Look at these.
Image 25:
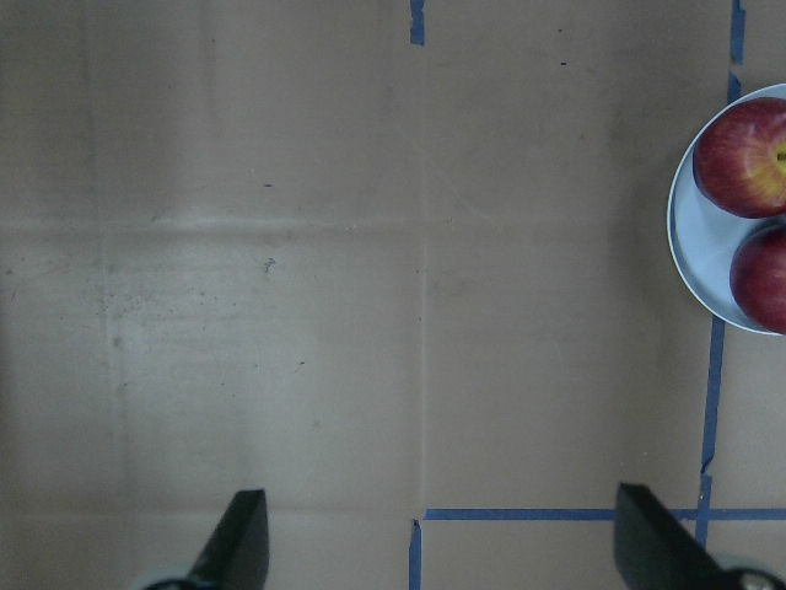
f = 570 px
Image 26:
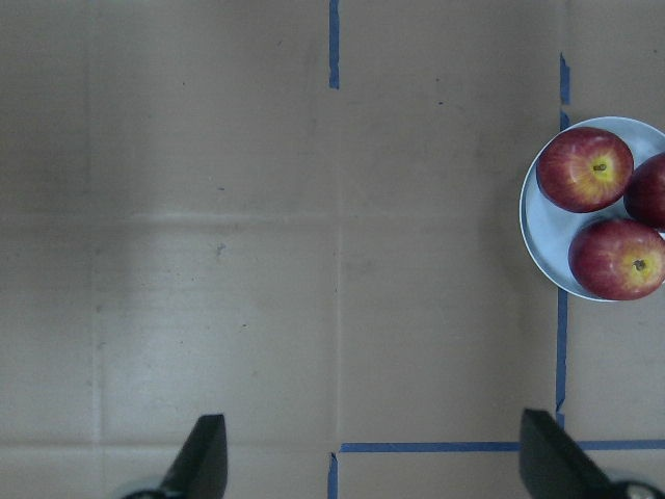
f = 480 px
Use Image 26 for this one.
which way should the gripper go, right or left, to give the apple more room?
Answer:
left
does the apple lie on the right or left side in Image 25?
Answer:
right
